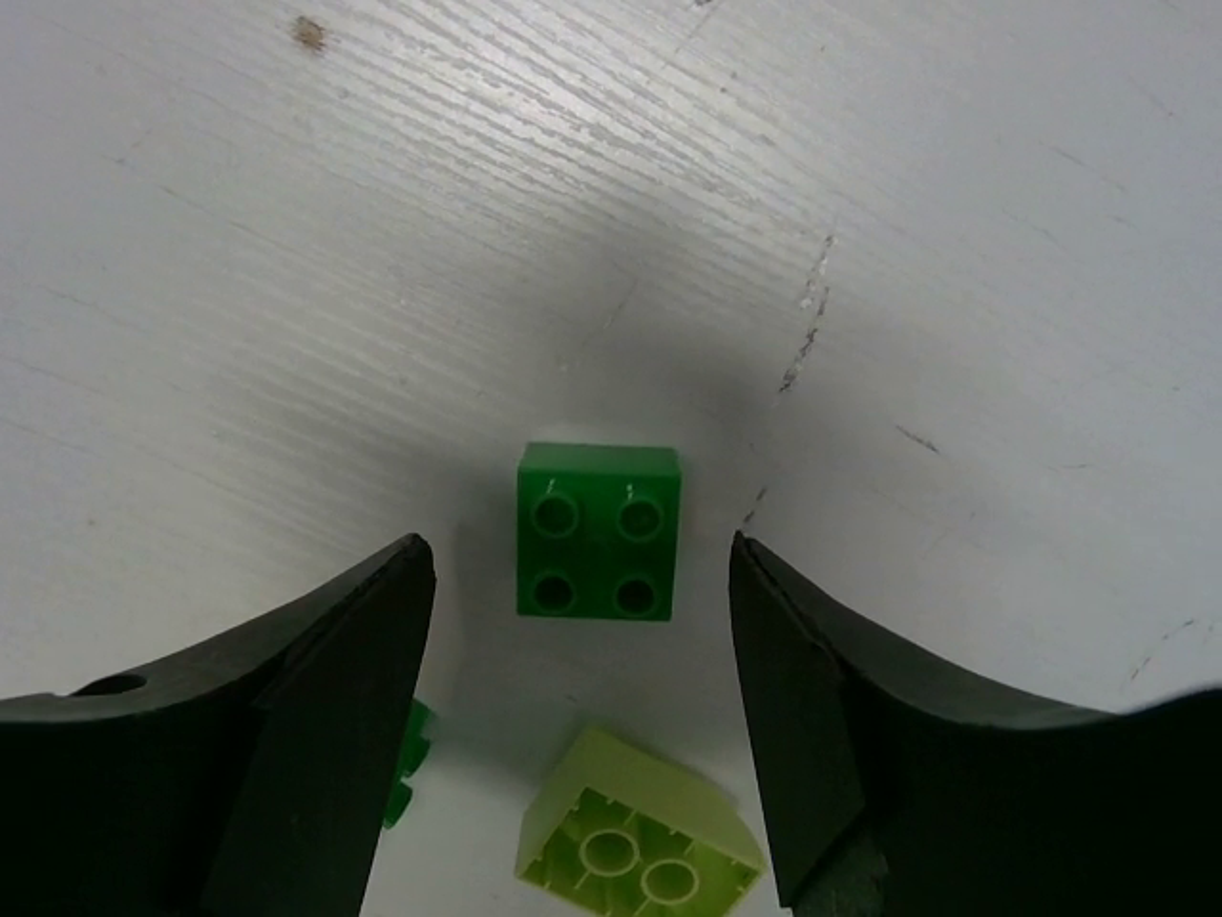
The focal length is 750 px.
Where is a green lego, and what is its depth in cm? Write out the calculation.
Pixel: (596, 505)
Endpoints: (593, 618), (600, 446)
Apparent size = sqrt((600 - 593)^2 + (618 - 446)^2) = 172 px
Real size: about 3.5 cm
Depth = focal length * real size / apparent size = 750 * 3.5 / 172 = 15.3 cm
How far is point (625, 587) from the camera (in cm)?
14.8
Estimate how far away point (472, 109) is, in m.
0.140
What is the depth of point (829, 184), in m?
0.144
